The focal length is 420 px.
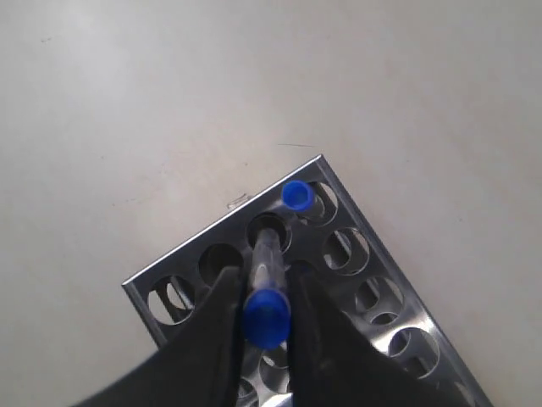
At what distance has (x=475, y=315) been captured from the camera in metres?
0.274

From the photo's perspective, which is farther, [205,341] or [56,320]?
[56,320]

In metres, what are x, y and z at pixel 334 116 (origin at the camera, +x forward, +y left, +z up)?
(0.293, -0.045, 0.049)

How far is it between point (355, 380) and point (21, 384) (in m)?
0.275

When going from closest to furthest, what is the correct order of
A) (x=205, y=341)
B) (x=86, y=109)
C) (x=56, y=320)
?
(x=205, y=341)
(x=56, y=320)
(x=86, y=109)

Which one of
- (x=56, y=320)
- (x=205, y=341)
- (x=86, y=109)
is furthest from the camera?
(x=86, y=109)

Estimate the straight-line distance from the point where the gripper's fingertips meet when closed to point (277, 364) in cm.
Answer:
8.3

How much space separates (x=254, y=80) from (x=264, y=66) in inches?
0.51

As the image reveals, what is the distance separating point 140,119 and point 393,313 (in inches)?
8.06

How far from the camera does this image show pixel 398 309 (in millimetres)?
190

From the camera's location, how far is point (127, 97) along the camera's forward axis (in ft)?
0.960

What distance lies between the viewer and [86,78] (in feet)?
0.966

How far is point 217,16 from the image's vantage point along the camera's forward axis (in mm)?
303

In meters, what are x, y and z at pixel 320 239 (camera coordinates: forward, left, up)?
(0.192, -0.023, -0.024)

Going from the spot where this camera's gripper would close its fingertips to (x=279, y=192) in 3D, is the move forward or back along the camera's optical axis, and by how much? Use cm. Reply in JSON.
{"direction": "forward", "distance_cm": 7.5}

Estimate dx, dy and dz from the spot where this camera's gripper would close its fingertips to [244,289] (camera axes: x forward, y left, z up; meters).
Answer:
(-0.015, 0.006, 0.006)

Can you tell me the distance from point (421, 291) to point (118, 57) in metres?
0.262

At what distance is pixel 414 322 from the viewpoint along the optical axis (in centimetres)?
18.7

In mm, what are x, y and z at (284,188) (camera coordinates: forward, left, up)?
(162, -6, -1)

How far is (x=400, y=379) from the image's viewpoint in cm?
6.7

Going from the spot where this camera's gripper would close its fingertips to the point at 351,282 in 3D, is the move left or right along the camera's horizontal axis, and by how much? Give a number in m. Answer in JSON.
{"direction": "right", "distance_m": 0.038}

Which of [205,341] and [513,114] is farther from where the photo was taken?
[513,114]

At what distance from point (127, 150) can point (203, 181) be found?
56 mm

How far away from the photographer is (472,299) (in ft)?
0.904

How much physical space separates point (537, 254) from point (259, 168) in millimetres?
194

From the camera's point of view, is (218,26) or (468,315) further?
(218,26)

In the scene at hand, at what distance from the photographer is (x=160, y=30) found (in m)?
0.301
